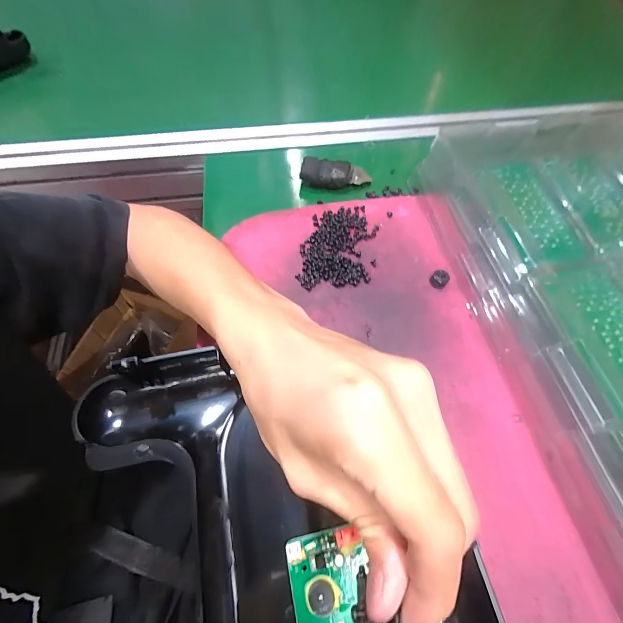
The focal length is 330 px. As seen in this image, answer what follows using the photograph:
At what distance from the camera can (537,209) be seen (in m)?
0.27

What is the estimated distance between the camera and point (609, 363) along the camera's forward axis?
21.3 centimetres

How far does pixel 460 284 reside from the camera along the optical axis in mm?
281

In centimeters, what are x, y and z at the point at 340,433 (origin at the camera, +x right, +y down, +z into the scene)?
(0.9, 3.7, 10.0)

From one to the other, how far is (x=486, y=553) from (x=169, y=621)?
0.31m

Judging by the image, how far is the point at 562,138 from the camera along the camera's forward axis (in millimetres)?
301

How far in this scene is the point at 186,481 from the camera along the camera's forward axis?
396 millimetres

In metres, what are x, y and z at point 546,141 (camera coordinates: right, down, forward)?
(0.210, -0.152, 0.296)

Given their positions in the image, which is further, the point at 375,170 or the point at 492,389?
the point at 375,170

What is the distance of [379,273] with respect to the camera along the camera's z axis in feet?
0.96

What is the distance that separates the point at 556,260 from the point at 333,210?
0.19 m

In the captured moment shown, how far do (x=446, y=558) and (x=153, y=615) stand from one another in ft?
1.18

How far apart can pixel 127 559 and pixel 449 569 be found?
34.7 centimetres

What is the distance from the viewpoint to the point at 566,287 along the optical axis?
9.31 inches

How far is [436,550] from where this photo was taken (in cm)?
9.4

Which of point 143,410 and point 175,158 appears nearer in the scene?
point 143,410

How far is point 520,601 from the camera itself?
190 mm

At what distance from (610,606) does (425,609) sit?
0.593ft

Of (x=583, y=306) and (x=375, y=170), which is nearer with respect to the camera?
(x=583, y=306)

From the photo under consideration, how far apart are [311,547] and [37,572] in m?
0.26

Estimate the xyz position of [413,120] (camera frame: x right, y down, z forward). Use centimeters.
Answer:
(12.2, -22.8, 39.5)

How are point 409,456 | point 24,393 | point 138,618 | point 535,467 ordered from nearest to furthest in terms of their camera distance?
point 409,456 → point 535,467 → point 24,393 → point 138,618

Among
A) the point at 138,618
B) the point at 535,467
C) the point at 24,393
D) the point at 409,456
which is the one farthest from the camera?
the point at 138,618
